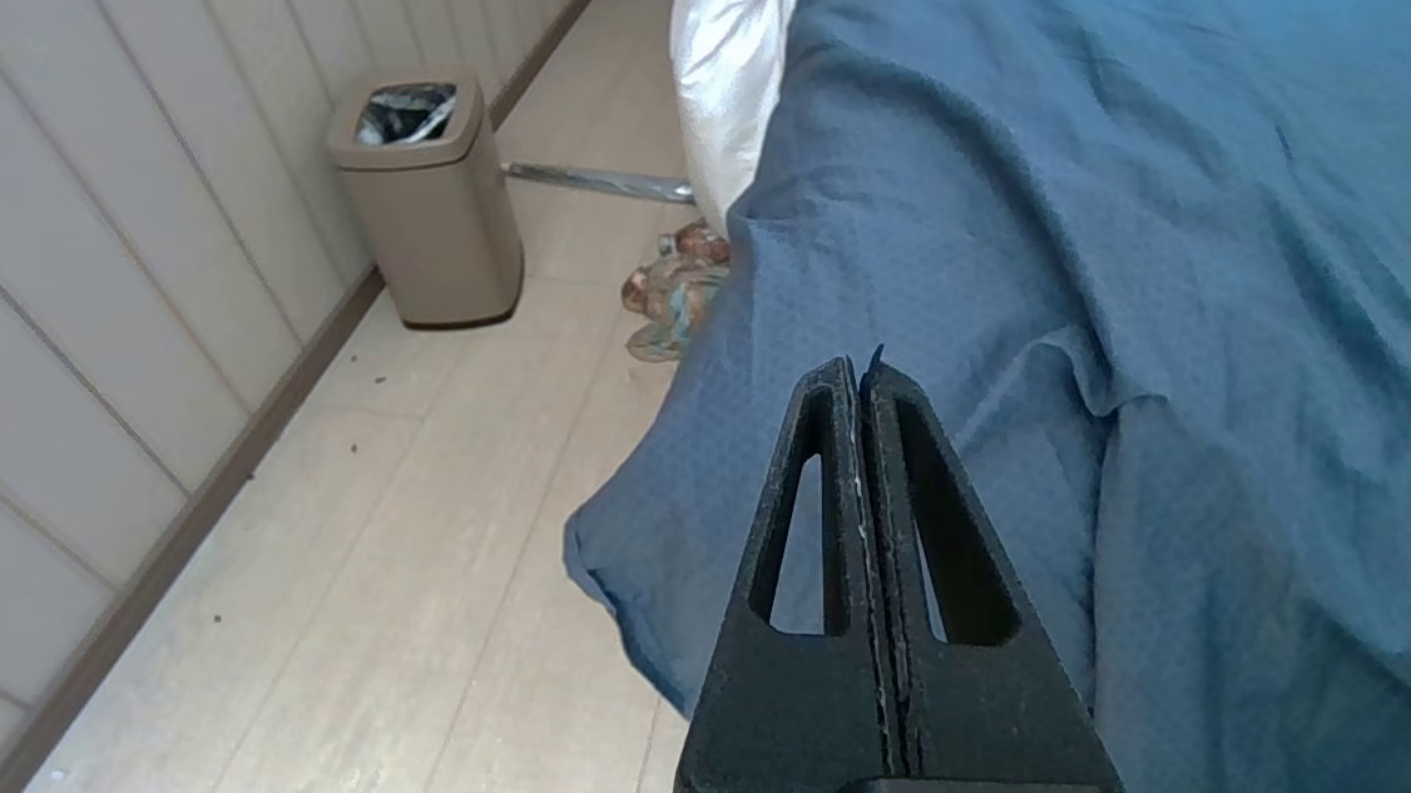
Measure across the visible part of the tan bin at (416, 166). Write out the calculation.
True span ≈ 33.9 cm
Edges: (392, 72), (458, 327)
Span in pixels = √((458 − 392)² + (327 − 72)²) = 263 px
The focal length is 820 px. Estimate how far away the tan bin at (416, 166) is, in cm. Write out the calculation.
Distance from the camera = focal length × true span ÷ span in pixels = 820 × 33.9 ÷ 263 = 105.7 cm
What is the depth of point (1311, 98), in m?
0.492
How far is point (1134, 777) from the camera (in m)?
0.318
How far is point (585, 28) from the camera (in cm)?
171.8
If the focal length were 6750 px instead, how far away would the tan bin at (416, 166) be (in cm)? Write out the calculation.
Distance from the camera = focal length × true span ÷ span in pixels = 6750 × 33.9 ÷ 263 = 870.1 cm
